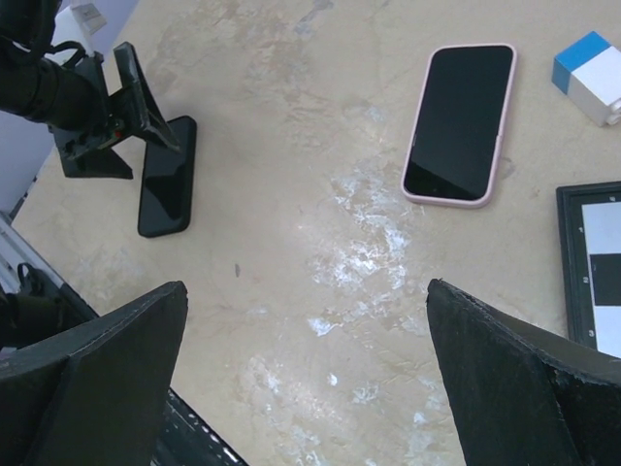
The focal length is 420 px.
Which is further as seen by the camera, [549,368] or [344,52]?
[344,52]

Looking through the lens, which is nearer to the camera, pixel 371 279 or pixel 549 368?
pixel 549 368

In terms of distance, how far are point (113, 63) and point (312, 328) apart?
54.8 centimetres

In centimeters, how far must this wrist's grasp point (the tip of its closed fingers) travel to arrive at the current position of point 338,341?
23.2

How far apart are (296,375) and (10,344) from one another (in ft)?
1.08

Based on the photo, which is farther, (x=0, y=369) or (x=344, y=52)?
(x=344, y=52)

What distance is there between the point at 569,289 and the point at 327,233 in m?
0.20

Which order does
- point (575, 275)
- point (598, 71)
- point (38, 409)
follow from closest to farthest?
point (38, 409) < point (575, 275) < point (598, 71)

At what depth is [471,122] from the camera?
14.11 inches

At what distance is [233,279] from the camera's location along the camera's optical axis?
17.19 inches

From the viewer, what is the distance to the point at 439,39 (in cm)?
40.8

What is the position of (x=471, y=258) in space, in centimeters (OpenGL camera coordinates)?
(12.9, -2.1, -33.8)

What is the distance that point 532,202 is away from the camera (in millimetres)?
330

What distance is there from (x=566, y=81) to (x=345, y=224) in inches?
8.31

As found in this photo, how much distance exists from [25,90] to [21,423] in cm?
37.8

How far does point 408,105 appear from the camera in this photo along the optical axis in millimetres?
403

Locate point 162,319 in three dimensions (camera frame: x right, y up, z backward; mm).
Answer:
(-44, -26, -123)

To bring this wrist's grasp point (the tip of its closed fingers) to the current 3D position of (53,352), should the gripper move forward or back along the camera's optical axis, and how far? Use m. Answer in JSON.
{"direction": "back", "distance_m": 0.066}

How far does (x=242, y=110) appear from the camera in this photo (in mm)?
499

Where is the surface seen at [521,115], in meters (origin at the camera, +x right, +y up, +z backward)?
(0.177, 0.099, -0.353)

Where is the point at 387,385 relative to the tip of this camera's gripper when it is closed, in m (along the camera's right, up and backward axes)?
(0.065, -0.096, -0.192)

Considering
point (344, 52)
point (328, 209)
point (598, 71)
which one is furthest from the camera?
point (344, 52)

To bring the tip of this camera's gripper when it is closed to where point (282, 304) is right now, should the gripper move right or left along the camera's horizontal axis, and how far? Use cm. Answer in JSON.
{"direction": "left", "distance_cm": 2.4}

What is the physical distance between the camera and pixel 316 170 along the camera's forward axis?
42.9cm

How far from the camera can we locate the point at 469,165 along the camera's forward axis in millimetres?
349

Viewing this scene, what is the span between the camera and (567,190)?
0.990ft

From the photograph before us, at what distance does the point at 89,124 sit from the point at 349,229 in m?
0.27
